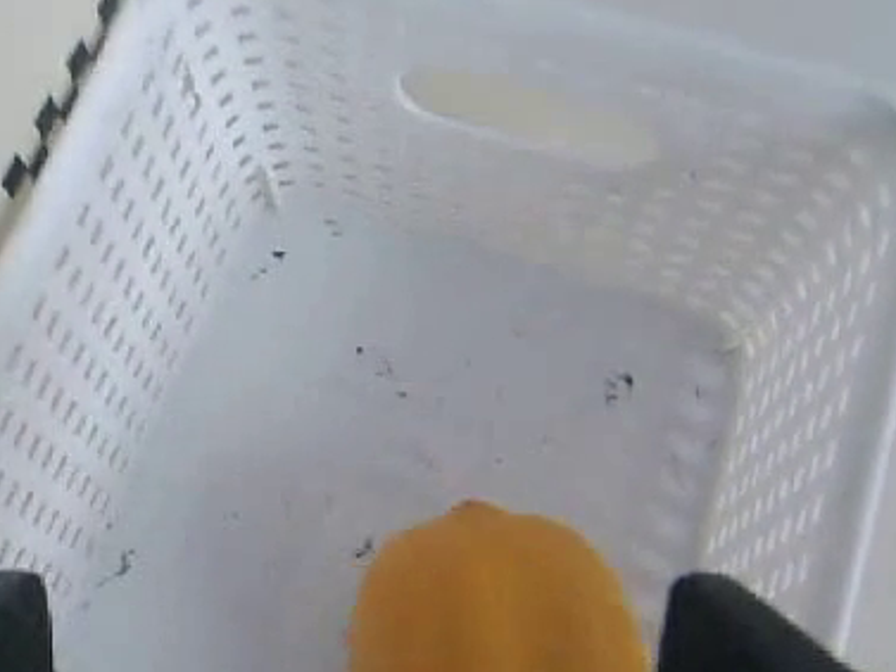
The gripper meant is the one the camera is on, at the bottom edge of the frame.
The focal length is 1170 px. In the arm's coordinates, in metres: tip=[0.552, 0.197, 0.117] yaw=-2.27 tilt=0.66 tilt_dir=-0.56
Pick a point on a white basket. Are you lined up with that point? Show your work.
White basket: pixel (295, 307)
Going straight down, the gripper lands at: (391, 665)
Error right in the image ≈ -0.027 m
Error up in the image ≈ 0.086 m
Image right, in the arm's axes = (cos(yaw), sin(yaw)) = (cos(-2.27), sin(-2.27)) = (-0.644, -0.765)
Image up, in the arm's axes = (-sin(yaw), cos(yaw)) = (0.765, -0.644)
Move = error right × image right + error up × image up = -0.027 × (-0.644, -0.765) + 0.086 × (0.765, -0.644) = (0.083, -0.035) m
New position = tip + move = (0.552, 0.197) + (0.083, -0.035) = (0.635, 0.162) m
Distance to move = √(0.083² + (-0.035)²) = 0.090 m
Lined up (within 0.02 m)? 0.090 ≥ 0.02, so no
